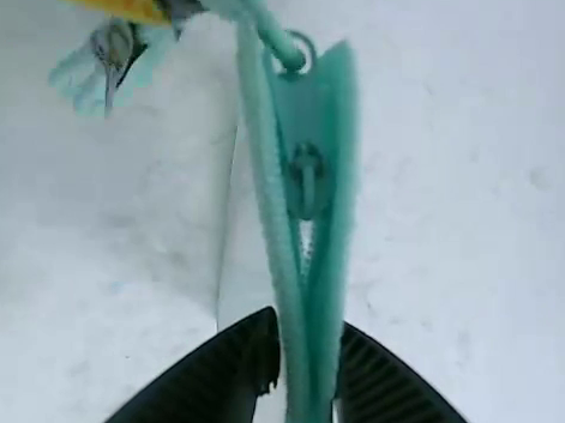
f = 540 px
the zip slider near (x=306, y=176) depth: 0.13 m
sensor-to-pouch near (x=328, y=97) distance: 0.13 m
lens-to-spot at (x=553, y=28) distance: 0.39 m
